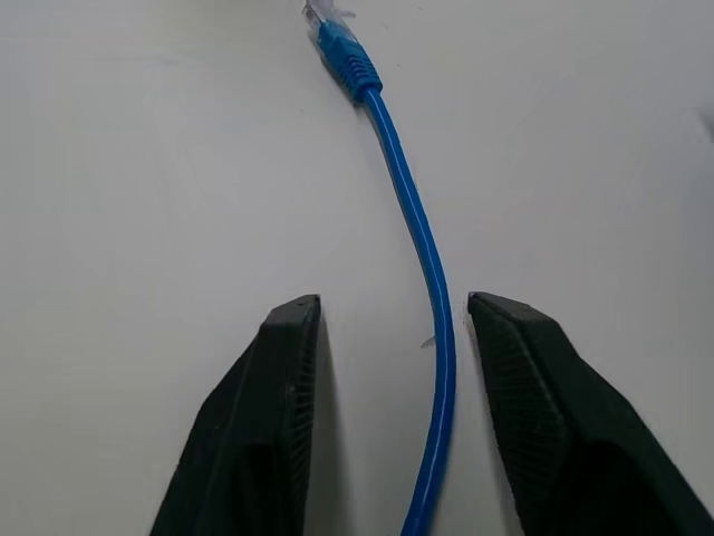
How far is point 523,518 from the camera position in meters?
0.07

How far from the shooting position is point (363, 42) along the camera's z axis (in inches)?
6.14

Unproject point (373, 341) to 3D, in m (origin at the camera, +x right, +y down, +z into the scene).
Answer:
(0.005, 0.017, 0.101)

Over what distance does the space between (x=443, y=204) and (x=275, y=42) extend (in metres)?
0.08

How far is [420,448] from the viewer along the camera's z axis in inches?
3.56

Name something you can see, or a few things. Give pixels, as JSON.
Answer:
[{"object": "blue cable", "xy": [418, 239]}]

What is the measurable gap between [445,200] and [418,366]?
5.0 centimetres

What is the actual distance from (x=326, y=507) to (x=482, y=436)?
35mm

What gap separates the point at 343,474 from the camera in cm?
8.8

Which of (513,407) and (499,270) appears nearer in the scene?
(513,407)

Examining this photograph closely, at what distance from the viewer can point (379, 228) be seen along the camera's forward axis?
0.12m

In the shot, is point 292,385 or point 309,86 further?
point 309,86

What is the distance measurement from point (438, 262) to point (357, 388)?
3.7 centimetres

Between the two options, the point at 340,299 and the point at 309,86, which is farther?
the point at 309,86

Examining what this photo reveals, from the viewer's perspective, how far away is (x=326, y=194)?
0.397 ft

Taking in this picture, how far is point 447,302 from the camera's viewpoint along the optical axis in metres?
0.10

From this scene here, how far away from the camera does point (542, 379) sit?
66mm

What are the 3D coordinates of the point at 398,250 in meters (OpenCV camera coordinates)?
(0.012, -0.004, 0.113)
